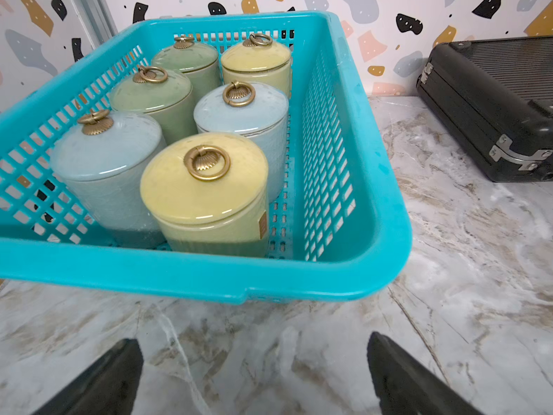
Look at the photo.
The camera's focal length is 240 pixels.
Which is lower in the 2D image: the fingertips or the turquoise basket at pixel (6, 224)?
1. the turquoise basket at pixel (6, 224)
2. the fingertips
2

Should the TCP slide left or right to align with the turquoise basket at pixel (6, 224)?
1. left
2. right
1

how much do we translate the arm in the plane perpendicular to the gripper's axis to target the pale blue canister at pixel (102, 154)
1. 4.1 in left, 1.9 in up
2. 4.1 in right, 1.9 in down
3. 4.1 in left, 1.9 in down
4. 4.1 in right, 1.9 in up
1

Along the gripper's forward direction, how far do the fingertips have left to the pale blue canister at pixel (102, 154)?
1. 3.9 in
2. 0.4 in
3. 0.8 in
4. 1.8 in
1

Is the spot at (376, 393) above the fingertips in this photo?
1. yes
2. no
2

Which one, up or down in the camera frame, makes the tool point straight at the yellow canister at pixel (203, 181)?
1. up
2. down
1

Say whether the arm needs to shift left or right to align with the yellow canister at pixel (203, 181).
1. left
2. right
1

